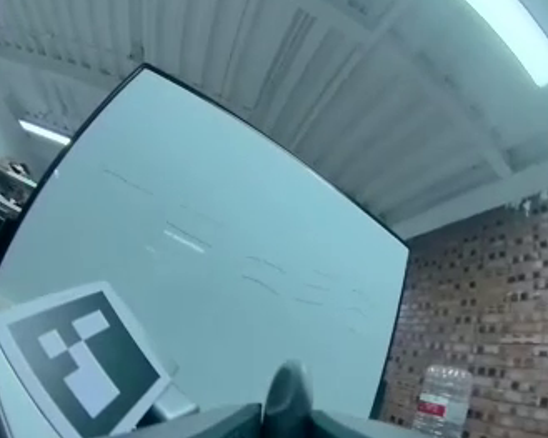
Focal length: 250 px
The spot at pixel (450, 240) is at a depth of 1.7 m.
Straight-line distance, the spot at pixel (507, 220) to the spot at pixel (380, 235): 1.2 m.
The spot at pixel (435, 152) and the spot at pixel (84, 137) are 2.3 m apart.
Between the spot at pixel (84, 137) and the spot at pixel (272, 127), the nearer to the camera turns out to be the spot at pixel (84, 137).
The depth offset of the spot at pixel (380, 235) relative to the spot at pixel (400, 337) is -0.7 m.
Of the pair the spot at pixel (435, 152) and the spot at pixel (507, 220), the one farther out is the spot at pixel (435, 152).
